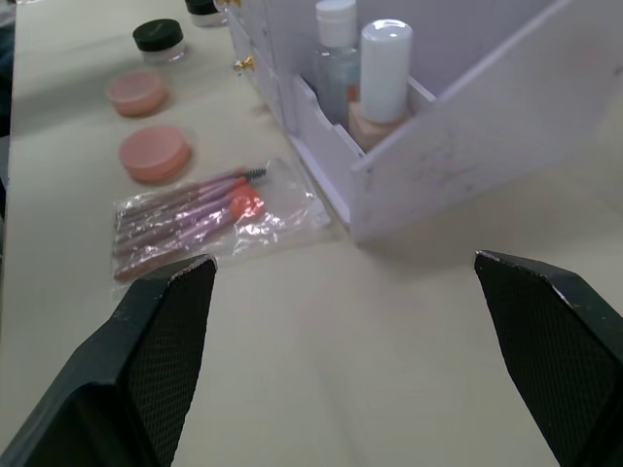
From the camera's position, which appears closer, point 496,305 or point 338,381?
point 496,305

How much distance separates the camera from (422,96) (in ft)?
0.682

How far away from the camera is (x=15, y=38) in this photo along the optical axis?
0.490 m

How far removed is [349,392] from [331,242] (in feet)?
0.308

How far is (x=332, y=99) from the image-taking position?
0.799ft

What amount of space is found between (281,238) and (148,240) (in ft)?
0.305

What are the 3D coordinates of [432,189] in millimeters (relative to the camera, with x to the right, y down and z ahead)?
(74, -26, 240)

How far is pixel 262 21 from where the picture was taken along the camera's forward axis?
9.43 inches

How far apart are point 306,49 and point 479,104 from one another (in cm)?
12.1

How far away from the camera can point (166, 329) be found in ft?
0.222

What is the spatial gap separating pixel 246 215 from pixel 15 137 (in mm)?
259

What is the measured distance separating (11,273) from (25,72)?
29.7 centimetres

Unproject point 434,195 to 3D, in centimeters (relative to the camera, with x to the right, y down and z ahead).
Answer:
(7.8, -2.3, 24.7)

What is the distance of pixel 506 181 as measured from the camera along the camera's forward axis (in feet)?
0.888

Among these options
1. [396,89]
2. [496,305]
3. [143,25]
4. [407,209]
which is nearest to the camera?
[496,305]

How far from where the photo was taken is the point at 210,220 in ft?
0.882

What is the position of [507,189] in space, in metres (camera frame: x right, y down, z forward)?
(0.136, -0.029, 0.267)

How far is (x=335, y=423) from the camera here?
0.183 m

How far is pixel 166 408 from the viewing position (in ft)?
0.220

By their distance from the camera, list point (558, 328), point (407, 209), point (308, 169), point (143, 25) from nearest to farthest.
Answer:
point (558, 328)
point (407, 209)
point (308, 169)
point (143, 25)

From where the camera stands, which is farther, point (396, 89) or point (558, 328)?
point (396, 89)

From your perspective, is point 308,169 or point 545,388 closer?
point 545,388

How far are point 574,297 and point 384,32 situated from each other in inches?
5.95
